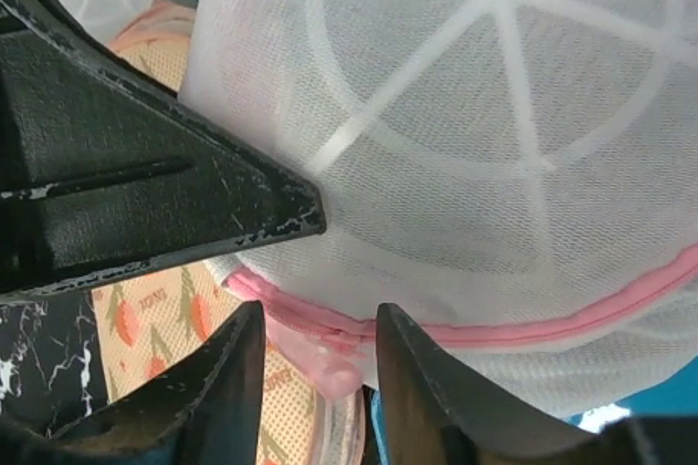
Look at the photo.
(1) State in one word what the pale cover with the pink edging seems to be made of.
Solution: Mesh
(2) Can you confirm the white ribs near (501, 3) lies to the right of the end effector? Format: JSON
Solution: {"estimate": true}
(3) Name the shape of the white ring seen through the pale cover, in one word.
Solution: Circle
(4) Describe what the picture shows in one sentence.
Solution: Black gripper fingers are close to a white mesh item with pink trim, with a carrot-patterned cloth, a black marbled surface and some blue areas behind it.
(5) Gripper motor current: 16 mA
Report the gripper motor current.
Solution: 16 mA
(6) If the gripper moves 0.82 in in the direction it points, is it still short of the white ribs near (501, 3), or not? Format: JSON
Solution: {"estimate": true}
